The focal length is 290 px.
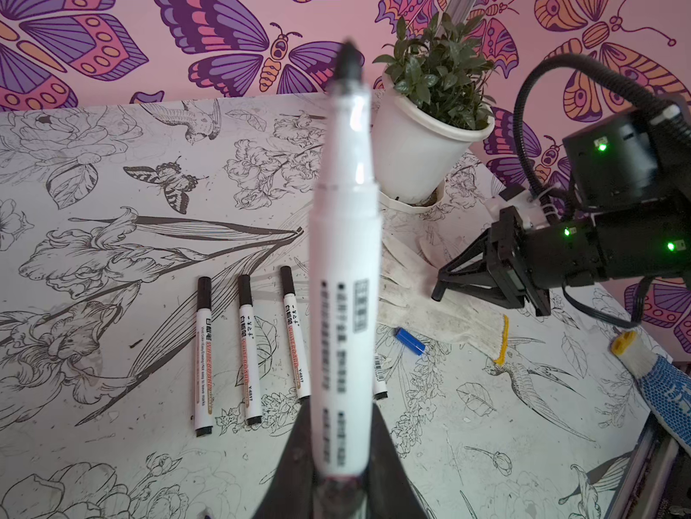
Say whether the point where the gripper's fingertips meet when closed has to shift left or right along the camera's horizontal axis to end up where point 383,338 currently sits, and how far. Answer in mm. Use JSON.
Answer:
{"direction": "right", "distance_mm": 45}

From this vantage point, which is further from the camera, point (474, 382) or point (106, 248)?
point (474, 382)

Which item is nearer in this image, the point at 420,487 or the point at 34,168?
the point at 420,487

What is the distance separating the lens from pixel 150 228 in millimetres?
322

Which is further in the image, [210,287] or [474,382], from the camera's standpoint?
[474,382]

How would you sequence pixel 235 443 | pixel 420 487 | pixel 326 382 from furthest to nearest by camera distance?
pixel 420 487
pixel 235 443
pixel 326 382

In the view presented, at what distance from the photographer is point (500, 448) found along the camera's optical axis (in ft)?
1.04

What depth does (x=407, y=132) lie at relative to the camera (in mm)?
376

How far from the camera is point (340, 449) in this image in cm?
6.2

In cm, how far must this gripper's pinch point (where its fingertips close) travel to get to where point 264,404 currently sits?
20.5

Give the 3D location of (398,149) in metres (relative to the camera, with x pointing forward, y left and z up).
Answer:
(0.402, -0.073, 0.143)

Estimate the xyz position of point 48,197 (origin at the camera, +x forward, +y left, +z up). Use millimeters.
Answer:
(304, 319, 63)

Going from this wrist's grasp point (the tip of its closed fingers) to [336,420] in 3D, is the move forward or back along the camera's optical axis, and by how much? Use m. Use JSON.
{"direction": "back", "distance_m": 0.036}

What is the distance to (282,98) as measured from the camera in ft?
1.72

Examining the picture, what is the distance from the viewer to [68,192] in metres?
0.31

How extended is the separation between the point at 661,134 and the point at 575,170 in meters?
0.05

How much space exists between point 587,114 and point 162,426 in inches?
28.17

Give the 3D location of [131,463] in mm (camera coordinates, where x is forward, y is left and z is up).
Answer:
(223, 164, -146)

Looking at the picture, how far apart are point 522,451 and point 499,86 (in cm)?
60.5

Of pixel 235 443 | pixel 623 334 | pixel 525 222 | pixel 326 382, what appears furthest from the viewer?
pixel 623 334

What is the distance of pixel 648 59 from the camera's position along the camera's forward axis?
42.7cm

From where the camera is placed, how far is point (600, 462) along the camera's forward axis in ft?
1.14

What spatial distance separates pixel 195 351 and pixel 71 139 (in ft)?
1.00

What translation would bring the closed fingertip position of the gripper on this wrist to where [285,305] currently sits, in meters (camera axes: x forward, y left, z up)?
(0.221, 0.064, 0.003)

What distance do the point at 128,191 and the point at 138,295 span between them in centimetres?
13.0

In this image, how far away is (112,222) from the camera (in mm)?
312

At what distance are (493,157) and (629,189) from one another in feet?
1.59
